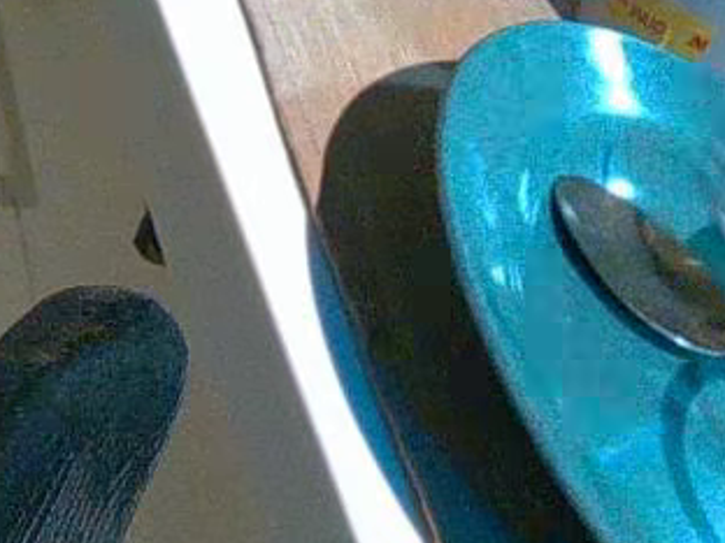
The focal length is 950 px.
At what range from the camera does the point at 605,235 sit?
255 millimetres

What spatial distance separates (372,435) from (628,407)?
2.81 inches

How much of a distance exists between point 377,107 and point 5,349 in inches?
7.34

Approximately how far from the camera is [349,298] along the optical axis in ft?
0.671

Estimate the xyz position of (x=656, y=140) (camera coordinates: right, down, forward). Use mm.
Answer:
(91, -40, 290)

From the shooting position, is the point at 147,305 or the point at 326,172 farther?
the point at 326,172

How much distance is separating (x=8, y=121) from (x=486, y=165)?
243 mm

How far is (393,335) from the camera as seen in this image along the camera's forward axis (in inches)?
8.02

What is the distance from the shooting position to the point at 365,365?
19.5cm

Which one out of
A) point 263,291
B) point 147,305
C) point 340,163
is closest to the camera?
point 147,305

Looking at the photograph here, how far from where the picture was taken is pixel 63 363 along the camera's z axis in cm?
8.0

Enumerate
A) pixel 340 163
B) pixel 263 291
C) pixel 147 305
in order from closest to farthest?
pixel 147 305 < pixel 263 291 < pixel 340 163

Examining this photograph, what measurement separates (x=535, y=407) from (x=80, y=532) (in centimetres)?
9.2

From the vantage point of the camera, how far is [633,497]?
0.667ft

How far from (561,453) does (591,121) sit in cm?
14.9

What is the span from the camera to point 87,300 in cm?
9.5

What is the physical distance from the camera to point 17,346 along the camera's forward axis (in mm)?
82

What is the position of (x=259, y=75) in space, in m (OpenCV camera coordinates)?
(-0.027, -0.050, 0.243)

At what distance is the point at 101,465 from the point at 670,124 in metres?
0.251

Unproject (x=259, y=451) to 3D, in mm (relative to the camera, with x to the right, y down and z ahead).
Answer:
(-21, 37, 194)

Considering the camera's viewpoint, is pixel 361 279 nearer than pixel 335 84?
Yes

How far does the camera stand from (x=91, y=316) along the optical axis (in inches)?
3.56
